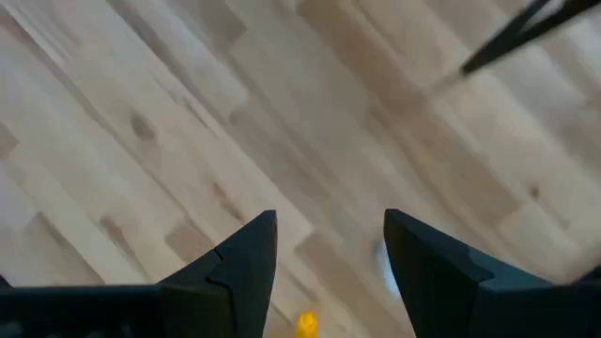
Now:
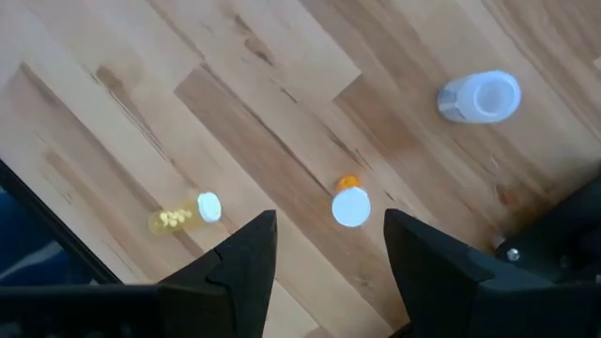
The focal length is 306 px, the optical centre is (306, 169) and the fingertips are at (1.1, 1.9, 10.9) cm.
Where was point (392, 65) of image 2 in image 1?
[338, 225]
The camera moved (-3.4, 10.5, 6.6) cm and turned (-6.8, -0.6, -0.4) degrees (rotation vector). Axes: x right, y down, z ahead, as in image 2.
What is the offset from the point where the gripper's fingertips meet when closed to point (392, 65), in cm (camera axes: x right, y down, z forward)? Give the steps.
In image 1: (338, 225)
Lens distortion: small
With the camera's turn undone = (338, 225) rotated by (6.8, 0.6, 0.4) degrees = (340, 188)
Disparity in y = 188 - 65 = 123 px
Pixels from centre = 188 - 169 = 19 px
Depth = (focal length * move down - pixels from centre * move ahead) / disparity = (306 * 10.5 - 19 * 6.6) / 123 = (3213 - 125.4) / 123 = 3087.6 / 123 = 25.1 cm
Right of the camera = (x - centre x) * depth / focal length = (392 - 306) * 25.1 / 306 = 7.1 cm
Down from the camera = (y - centre y) * depth / focal length = (65 - 169) * 25.1 / 306 = -8.5 cm
Offset = (right, down, depth) - fingertips = (7.1, -8.5, 25.1) - (1.1, 1.9, 10.9) = (6.0, -10.4, 14.2) cm
Between the fingers? no
